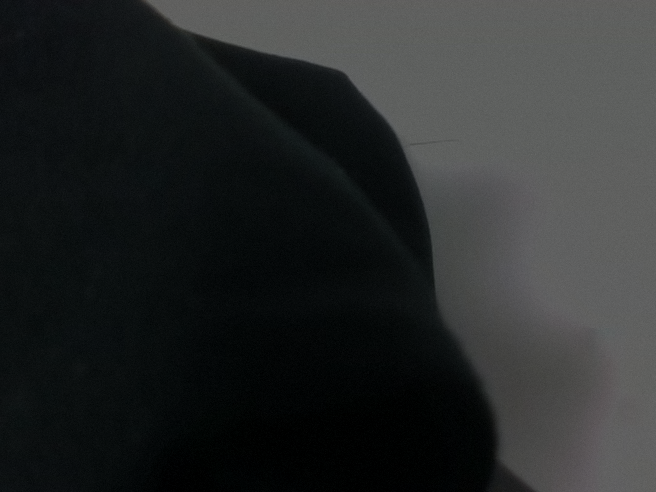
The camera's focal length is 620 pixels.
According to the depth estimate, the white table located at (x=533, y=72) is 27.0cm from the camera.
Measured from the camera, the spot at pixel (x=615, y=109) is 27.5cm away.
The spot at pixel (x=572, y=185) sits 26.0cm from the camera.
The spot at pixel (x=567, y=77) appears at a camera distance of 27.3cm.
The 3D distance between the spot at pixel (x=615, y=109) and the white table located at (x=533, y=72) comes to 4.0cm.
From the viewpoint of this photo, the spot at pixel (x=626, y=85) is 28.0cm away.
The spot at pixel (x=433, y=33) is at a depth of 26.2cm.
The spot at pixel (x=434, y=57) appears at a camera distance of 25.9cm.
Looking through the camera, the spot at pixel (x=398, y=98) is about 25.0cm away.
